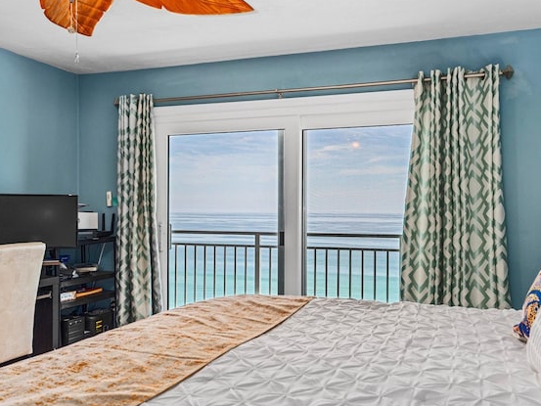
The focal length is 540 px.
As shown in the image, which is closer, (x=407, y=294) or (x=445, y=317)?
(x=445, y=317)

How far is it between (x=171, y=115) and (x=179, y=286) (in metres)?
1.53

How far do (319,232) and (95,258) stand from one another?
2083mm

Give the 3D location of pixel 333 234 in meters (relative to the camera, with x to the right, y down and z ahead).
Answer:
(0.50, 0.25, 4.30)

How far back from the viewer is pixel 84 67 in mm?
4684

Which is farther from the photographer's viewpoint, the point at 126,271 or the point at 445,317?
the point at 126,271

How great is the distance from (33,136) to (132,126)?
80 cm

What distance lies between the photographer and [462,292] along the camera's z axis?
367 centimetres

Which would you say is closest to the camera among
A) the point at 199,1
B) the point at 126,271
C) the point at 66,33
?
the point at 199,1

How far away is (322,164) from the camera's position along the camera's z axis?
4.23 meters

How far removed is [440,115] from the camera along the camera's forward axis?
379 centimetres

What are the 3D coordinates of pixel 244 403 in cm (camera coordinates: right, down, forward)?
(-7, 51, 138)

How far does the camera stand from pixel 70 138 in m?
4.85

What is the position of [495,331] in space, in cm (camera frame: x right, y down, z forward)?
(89, 51, 213)

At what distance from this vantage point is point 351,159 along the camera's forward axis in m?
4.16

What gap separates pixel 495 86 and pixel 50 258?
144 inches

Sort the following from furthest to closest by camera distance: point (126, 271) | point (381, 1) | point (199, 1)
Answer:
point (126, 271)
point (381, 1)
point (199, 1)

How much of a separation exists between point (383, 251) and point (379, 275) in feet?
1.35

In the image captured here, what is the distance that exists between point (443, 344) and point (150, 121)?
11.0 ft

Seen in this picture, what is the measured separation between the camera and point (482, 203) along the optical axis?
3.67m

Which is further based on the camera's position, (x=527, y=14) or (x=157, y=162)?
(x=157, y=162)

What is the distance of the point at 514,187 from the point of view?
3702mm

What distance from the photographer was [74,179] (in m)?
4.90
